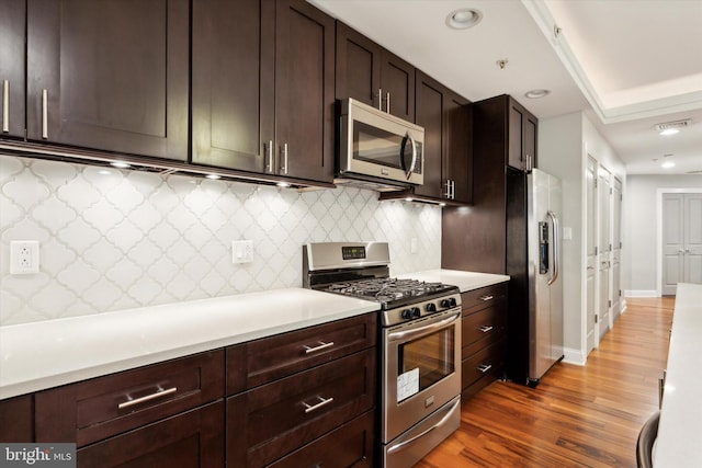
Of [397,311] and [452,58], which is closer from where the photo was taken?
[397,311]

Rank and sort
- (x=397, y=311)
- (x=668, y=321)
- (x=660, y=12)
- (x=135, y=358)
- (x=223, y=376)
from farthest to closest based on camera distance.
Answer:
(x=668, y=321) > (x=660, y=12) > (x=397, y=311) > (x=223, y=376) > (x=135, y=358)

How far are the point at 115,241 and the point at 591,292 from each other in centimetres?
421

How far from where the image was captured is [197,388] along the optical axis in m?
1.17

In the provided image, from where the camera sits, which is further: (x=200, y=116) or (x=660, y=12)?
(x=660, y=12)

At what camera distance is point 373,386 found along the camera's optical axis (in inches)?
70.4

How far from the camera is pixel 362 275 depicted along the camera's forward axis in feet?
8.43

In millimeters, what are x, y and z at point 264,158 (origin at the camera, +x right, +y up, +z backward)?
(-400, 352, -1704)

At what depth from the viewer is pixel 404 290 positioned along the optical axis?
2.06 metres

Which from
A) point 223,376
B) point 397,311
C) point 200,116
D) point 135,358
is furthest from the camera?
point 397,311

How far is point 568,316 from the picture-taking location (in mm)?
3516

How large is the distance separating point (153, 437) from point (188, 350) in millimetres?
257

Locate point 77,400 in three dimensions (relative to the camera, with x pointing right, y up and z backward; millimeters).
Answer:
(-706, -430, -945)

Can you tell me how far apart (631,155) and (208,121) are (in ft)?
19.9

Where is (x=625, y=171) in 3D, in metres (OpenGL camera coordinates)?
(4.89, 1.11, -6.52)

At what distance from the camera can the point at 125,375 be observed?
1020 millimetres

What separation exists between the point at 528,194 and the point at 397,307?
1.78 meters

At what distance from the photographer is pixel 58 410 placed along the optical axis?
918 mm

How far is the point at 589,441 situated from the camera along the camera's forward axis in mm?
2197

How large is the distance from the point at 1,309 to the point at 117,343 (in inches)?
20.3

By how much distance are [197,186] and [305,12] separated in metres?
1.04

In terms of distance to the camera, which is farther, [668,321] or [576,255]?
[668,321]

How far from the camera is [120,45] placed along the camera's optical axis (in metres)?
1.27
